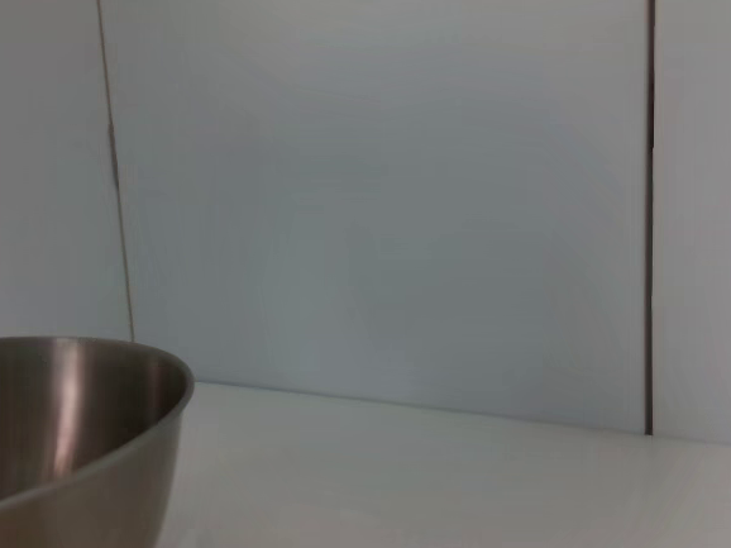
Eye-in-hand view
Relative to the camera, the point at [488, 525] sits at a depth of 0.37 metres.
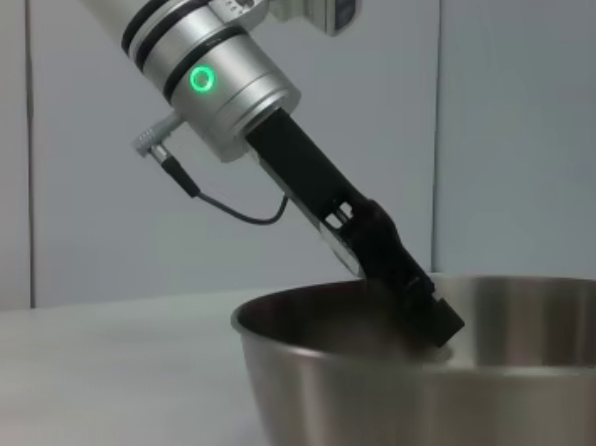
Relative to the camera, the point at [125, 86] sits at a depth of 0.86 metres.
